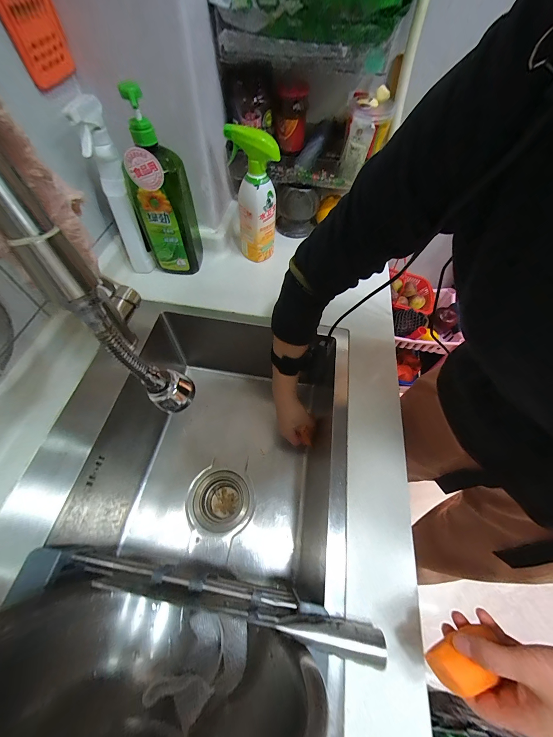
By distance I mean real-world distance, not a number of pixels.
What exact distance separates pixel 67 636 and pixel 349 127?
2.823 ft

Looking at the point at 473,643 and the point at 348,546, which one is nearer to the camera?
the point at 473,643

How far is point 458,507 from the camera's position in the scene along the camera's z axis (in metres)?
0.575

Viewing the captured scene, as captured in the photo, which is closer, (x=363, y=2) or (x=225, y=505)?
(x=363, y=2)

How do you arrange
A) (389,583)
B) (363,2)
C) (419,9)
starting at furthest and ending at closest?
(419,9)
(363,2)
(389,583)

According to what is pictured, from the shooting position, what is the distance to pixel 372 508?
1.190 feet

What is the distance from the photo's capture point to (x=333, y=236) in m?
0.290

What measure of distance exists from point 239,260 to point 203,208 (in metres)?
0.123

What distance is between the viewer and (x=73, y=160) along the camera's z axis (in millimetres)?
424

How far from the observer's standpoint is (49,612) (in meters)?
0.273

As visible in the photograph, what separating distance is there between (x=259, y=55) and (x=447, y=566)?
1073mm

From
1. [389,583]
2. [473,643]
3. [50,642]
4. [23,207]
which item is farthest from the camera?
[389,583]

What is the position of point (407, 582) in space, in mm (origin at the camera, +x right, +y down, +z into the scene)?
(160, 262, 328)

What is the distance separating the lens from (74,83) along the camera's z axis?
38.4 centimetres

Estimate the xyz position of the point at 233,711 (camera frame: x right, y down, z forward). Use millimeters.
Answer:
(-45, 363, 284)

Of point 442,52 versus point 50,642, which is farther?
point 442,52

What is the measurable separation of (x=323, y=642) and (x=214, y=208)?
2.357 ft

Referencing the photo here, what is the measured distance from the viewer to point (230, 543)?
50.4 cm

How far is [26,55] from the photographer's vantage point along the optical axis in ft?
1.126

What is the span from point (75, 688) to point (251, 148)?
713 mm

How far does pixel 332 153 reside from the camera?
0.564 m

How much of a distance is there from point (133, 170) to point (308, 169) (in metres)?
0.349

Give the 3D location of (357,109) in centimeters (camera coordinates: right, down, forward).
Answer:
(14.8, -47.3, 49.0)
